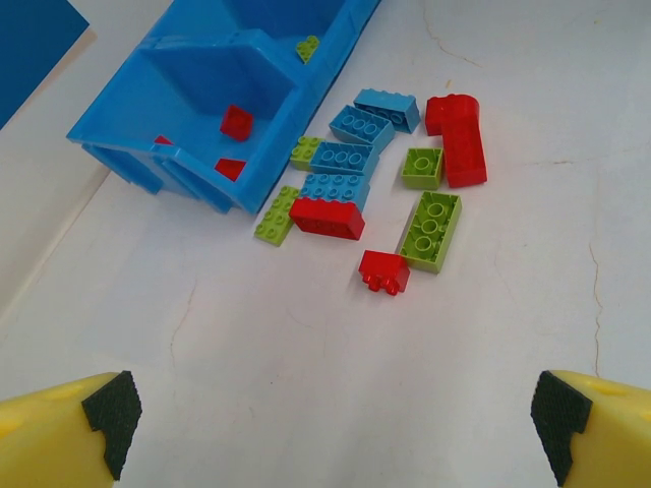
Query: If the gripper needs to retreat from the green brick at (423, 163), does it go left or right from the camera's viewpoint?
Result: left
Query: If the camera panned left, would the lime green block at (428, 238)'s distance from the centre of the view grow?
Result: yes
